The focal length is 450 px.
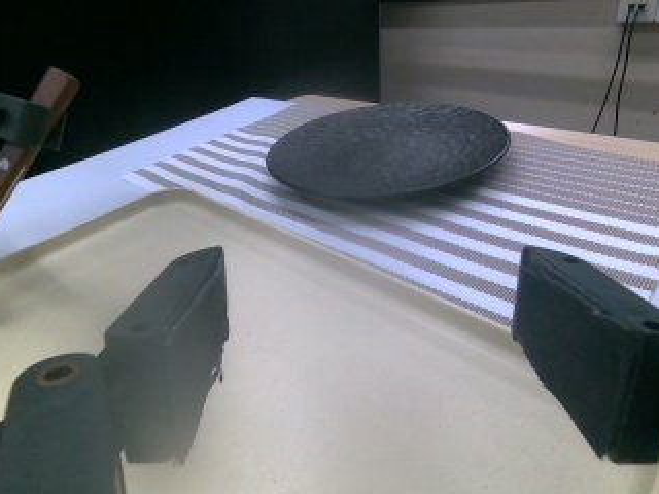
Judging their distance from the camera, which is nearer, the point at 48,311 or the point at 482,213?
the point at 48,311

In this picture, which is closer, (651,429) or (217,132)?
(651,429)

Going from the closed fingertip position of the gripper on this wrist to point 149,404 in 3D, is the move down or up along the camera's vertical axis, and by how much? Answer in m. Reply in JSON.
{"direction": "down", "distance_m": 0.018}

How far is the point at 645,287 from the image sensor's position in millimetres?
230

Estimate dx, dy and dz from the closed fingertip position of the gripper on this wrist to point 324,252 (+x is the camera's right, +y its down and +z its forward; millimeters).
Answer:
(-12, -3, 164)

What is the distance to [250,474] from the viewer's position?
17.2 centimetres

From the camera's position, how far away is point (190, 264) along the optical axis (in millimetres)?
89

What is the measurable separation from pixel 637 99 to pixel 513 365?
139.4cm

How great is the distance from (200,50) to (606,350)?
97.1cm

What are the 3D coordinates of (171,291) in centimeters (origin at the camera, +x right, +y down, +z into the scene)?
(-2.7, 0.8, 7.8)

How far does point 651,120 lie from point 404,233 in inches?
52.14

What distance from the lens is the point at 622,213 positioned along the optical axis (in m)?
0.290

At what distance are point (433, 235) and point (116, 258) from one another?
224 millimetres

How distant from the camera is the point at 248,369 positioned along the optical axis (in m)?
0.217

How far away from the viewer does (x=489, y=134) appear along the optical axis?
1.237 feet

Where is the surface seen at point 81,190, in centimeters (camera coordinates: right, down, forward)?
(-24.6, -5.6, 44.2)

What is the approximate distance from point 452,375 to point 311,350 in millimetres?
67

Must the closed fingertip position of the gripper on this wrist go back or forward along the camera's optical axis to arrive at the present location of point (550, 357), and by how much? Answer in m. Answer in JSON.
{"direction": "back", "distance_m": 0.027}

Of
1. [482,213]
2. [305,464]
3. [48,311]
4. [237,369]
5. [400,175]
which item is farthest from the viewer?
[400,175]

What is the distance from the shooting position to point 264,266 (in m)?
0.287

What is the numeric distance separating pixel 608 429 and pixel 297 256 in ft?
0.752

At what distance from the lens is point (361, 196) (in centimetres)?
31.0

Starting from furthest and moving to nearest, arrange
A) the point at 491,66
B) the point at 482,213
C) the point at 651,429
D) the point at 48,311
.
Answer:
1. the point at 491,66
2. the point at 482,213
3. the point at 48,311
4. the point at 651,429

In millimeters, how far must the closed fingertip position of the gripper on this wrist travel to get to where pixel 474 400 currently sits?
106

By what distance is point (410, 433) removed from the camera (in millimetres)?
177

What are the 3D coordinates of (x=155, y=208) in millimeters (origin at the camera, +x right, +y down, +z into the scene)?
(-147, -32, 379)

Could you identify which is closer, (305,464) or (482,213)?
(305,464)
